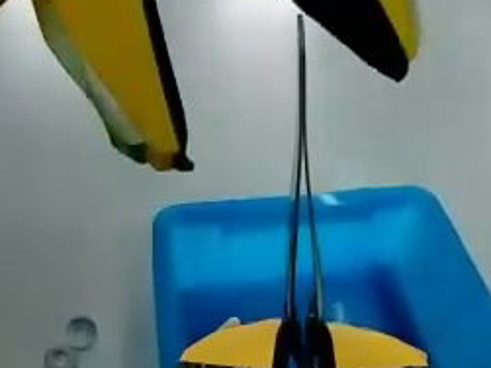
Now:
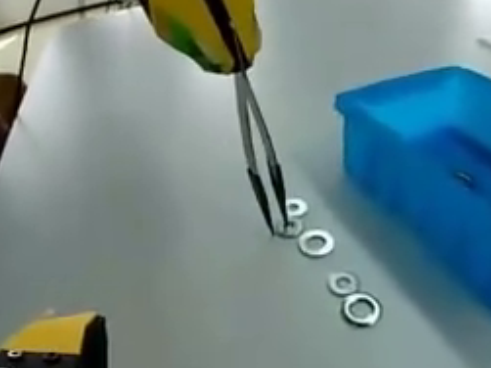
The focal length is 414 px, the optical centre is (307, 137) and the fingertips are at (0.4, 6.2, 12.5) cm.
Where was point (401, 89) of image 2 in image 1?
[300, 214]
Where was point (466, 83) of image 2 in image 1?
[420, 215]
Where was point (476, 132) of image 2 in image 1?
[413, 292]
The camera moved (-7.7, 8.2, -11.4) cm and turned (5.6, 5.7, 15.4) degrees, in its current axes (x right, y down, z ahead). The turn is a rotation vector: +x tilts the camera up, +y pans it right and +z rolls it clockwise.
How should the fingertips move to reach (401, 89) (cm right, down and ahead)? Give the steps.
Same point in image 1: (300, 214)
Lens distortion: small
With the camera's turn undone = (300, 214) rotated by (-5.6, -5.7, -15.4) degrees = (285, 261)
Shift in y = 261 - 89 = 172 px
Pixels from centre = 261 - 137 = 124 px
Depth = (focal length × move down - pixels from centre × move ahead) / shift = (414 × 8.2 - 124 × (-11.4)) / 172 = (3394.8 - (-1413.6)) / 172 = 4808.4 / 172 = 28.0 cm
Right of the camera ≈ 6.5 cm
Down from the camera ≈ -3.4 cm
Offset = (right, down, depth) - fingertips = (6.5, -3.4, 28.0) - (0.4, 6.2, 12.5) = (6.1, -9.6, 15.5) cm
Is that point where the fingertips would close? no
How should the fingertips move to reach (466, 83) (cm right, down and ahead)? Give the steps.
Same point in image 1: (420, 215)
Lens distortion: large, but it has little effect on this depth
With the camera's turn undone = (420, 215) rotated by (-5.6, -5.7, -15.4) degrees = (401, 227)
Shift in y = 227 - 83 = 144 px
Pixels from centre = 227 - 137 = 90 px
Depth = (focal length × move down - pixels from centre × move ahead) / shift = (414 × 8.2 - 90 × (-11.4)) / 144 = (3394.8 - (-1026)) / 144 = 4420.8 / 144 = 30.7 cm
Right of the camera ≈ 12.5 cm
Down from the camera ≈ -4.3 cm
Offset = (right, down, depth) - fingertips = (12.5, -4.3, 30.7) - (0.4, 6.2, 12.5) = (12.1, -10.5, 18.2) cm
Is that point where the fingertips would close? no
